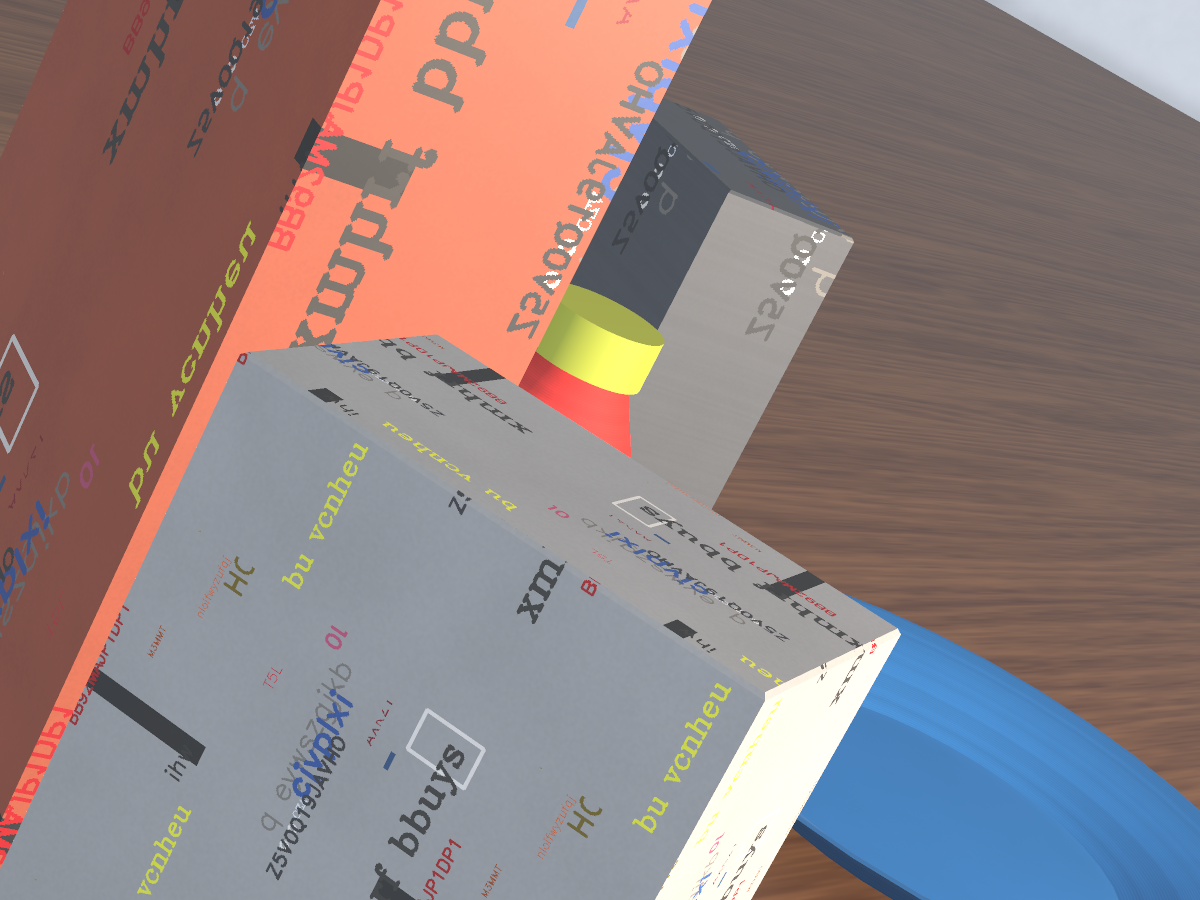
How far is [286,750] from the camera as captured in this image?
1.303ft

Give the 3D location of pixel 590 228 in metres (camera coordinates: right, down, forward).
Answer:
(-0.002, -0.042, 0.496)

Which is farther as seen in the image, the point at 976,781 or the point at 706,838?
the point at 976,781

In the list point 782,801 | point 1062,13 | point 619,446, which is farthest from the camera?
point 1062,13

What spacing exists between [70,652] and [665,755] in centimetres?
16.8

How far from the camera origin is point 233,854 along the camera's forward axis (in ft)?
1.32

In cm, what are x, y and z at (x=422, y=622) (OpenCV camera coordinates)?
(-2.6, 2.6, 38.6)

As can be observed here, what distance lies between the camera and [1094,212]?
245.8cm

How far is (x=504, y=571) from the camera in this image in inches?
14.95

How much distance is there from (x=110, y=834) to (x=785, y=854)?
359 mm

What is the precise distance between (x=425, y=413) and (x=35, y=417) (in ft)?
0.53

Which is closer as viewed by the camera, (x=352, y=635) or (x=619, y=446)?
(x=352, y=635)

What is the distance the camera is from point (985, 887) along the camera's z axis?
2.555 ft

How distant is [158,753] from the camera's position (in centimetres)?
40.7

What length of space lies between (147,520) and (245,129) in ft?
0.25

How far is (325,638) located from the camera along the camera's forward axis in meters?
0.39

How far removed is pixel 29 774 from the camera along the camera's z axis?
503 millimetres

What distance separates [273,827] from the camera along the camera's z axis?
39.9 cm

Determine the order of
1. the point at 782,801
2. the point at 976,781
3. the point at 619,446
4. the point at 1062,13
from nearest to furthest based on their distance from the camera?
the point at 782,801, the point at 619,446, the point at 976,781, the point at 1062,13

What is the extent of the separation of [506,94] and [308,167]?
39 millimetres

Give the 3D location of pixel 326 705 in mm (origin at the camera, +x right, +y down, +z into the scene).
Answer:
(-41, 39, 394)

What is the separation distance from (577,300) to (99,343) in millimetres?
126
